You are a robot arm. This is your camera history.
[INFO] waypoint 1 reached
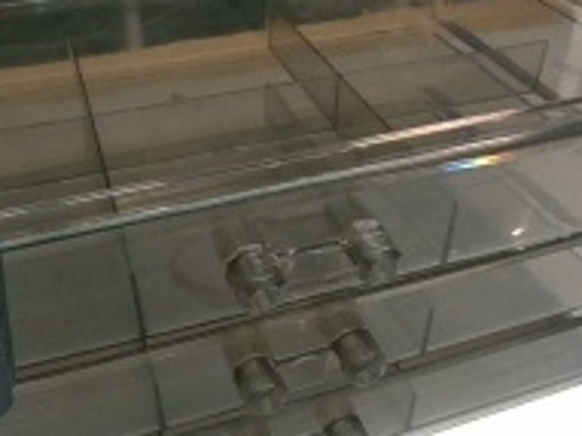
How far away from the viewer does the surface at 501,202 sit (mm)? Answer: In this image, the depth of the surface at 501,202 is roughly 157 millimeters.
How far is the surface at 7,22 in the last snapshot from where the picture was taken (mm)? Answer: The distance from the camera to the surface at 7,22 in the last snapshot comes out to 213 millimeters.
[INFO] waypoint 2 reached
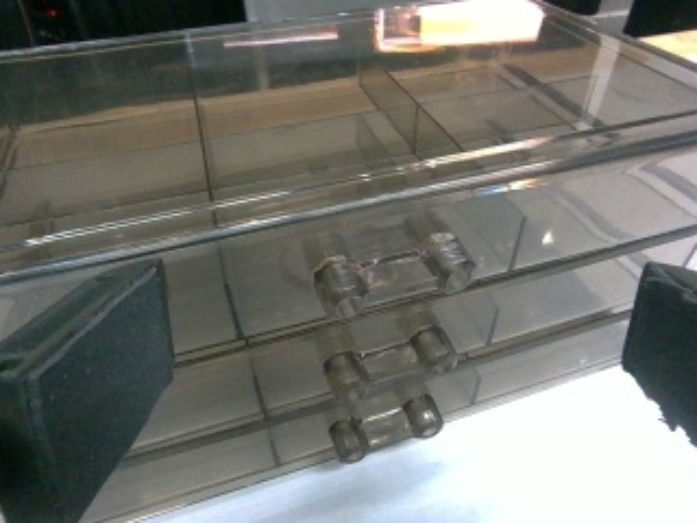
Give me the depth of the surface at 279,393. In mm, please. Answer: The camera is separated from the surface at 279,393 by 131 millimeters.
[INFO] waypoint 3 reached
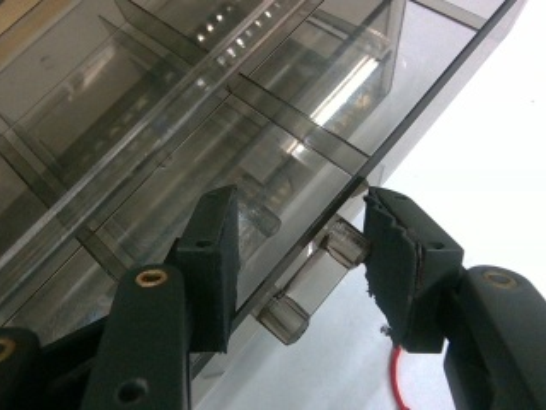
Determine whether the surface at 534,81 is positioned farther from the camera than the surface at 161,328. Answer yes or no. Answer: yes
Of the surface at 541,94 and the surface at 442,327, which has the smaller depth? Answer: Depth-wise, of the surface at 541,94 and the surface at 442,327, the nearer is the surface at 442,327.
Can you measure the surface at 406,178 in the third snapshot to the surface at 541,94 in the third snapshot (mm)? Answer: From the surface at 406,178 in the third snapshot to the surface at 541,94 in the third snapshot it is 86 millimeters.
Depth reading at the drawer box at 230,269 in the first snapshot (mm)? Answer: The drawer box at 230,269 in the first snapshot is at a depth of 137 millimeters.
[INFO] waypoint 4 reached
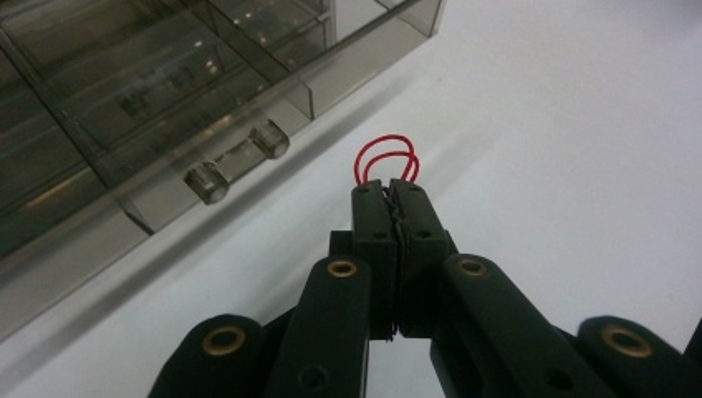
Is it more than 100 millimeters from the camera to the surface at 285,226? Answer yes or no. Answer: yes
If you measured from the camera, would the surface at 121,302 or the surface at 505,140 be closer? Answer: Looking at the surface at 121,302 and the surface at 505,140, the camera sits closer to the surface at 121,302.
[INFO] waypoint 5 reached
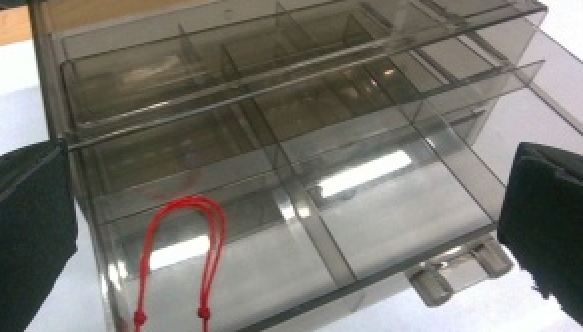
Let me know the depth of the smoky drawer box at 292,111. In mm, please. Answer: In camera coordinates, the smoky drawer box at 292,111 has a depth of 193 millimeters.
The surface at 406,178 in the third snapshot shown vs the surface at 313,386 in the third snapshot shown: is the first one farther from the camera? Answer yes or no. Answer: yes
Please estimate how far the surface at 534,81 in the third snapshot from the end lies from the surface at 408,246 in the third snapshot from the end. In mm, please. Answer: Straight-line distance, the surface at 534,81 in the third snapshot from the end to the surface at 408,246 in the third snapshot from the end: 186 millimeters.
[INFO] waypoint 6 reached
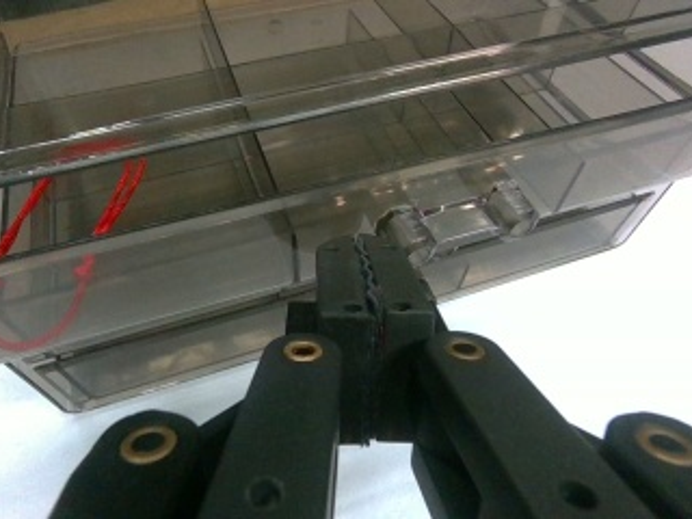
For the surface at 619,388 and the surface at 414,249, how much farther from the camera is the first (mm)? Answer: The depth offset of the surface at 619,388 relative to the surface at 414,249 is 73 millimeters.
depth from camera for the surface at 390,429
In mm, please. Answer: Seen from the camera, the surface at 390,429 lies at a depth of 82 millimeters.
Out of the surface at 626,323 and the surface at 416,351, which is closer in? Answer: Comparing the surface at 626,323 and the surface at 416,351, the smaller distance from the camera belongs to the surface at 416,351.
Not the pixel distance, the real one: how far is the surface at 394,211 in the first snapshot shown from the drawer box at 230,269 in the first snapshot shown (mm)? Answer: The drawer box at 230,269 in the first snapshot shown lies at a distance from the surface at 394,211 in the first snapshot shown of about 38 millimeters.
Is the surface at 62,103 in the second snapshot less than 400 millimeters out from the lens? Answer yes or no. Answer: yes
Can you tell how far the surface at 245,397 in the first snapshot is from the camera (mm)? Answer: The estimated depth of the surface at 245,397 in the first snapshot from the camera is 154 millimeters.
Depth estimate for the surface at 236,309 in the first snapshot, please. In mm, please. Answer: Measured from the camera, the surface at 236,309 in the first snapshot is 144 millimeters away.
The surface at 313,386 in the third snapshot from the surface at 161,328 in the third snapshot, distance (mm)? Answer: The vector from the surface at 313,386 in the third snapshot to the surface at 161,328 in the third snapshot has a length of 127 millimeters.
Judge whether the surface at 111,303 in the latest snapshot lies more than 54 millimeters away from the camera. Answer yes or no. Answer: yes
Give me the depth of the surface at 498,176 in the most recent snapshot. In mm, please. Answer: The distance from the camera to the surface at 498,176 in the most recent snapshot comes out to 109 millimeters.
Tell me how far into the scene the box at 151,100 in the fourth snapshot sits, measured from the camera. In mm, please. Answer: The box at 151,100 in the fourth snapshot lies at roughly 173 millimeters from the camera.
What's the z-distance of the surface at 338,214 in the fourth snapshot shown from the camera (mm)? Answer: The surface at 338,214 in the fourth snapshot shown appears at a camera distance of 199 millimeters.
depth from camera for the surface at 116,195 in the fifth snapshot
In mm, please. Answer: The surface at 116,195 in the fifth snapshot appears at a camera distance of 166 millimeters.
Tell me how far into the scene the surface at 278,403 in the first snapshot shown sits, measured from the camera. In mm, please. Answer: The camera is separated from the surface at 278,403 in the first snapshot shown by 154 millimeters.
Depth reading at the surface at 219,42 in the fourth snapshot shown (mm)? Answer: Along the camera's viewing axis, the surface at 219,42 in the fourth snapshot shown is 179 millimeters out.
